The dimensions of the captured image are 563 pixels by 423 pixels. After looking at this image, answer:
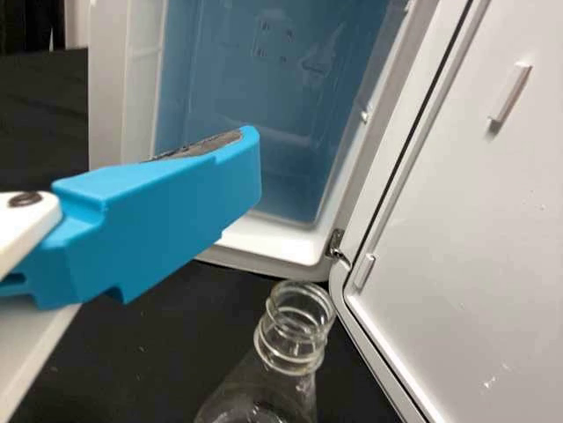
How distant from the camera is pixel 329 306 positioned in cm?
20.5

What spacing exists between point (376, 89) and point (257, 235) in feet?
0.648

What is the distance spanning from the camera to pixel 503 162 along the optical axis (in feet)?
0.790

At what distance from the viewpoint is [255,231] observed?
0.438m

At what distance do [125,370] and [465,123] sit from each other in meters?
0.303

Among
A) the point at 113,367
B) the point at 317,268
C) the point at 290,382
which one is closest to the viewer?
the point at 290,382

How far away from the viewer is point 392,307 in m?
0.325

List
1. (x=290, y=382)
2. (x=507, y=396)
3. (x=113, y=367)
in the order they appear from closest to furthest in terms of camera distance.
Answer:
(x=290, y=382)
(x=507, y=396)
(x=113, y=367)

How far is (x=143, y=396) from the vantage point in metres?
0.277

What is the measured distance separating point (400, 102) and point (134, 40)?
22.0cm

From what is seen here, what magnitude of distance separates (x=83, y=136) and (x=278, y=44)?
1.086 ft

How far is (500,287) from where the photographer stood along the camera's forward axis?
24.0 cm

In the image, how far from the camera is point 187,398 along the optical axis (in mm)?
283

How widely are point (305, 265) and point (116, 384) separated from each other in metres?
0.207

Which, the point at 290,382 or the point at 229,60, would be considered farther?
the point at 229,60

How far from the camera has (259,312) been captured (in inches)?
14.61

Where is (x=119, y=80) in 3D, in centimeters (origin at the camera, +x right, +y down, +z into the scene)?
(-12.4, -10.2, 30.1)

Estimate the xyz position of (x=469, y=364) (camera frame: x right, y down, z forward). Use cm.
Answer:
(12.8, 10.2, 25.9)

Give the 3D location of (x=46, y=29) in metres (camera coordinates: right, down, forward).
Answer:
(-0.658, -0.518, 1.098)

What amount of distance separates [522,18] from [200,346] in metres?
0.324

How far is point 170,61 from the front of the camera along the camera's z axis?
417 millimetres

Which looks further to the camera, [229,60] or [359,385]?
[229,60]
